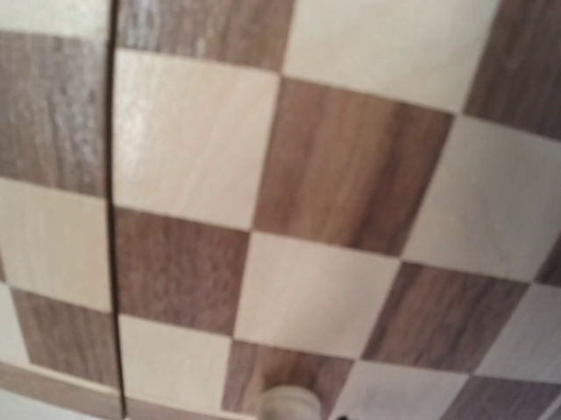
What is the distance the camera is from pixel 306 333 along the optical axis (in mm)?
98

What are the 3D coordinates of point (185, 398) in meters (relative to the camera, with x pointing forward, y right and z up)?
(0.116, -0.025, -0.052)

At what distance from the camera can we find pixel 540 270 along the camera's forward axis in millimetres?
85

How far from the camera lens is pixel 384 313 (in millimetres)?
94

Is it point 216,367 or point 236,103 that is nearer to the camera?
point 236,103

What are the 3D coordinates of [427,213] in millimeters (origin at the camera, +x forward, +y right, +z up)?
(80, 28, -1)

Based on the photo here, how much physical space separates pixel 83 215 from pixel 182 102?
33 millimetres

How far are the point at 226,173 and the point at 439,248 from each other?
1.69 inches

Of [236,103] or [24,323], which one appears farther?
[24,323]

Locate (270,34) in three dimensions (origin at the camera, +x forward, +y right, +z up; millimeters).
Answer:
(66, -1, 27)

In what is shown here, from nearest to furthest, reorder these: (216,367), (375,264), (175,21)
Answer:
1. (175,21)
2. (375,264)
3. (216,367)

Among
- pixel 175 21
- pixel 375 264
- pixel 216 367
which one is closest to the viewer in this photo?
pixel 175 21

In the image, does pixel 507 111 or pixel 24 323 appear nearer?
pixel 507 111

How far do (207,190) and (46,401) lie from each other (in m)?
0.098

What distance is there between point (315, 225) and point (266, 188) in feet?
0.039

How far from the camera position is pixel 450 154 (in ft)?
0.241

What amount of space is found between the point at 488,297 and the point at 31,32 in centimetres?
10.3

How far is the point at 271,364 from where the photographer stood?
105 millimetres

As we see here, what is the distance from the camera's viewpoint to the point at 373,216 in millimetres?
81

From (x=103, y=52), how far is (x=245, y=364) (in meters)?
0.077

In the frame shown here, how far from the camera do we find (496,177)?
7.5 centimetres

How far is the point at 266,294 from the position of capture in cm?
9.3

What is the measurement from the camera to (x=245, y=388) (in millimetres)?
111
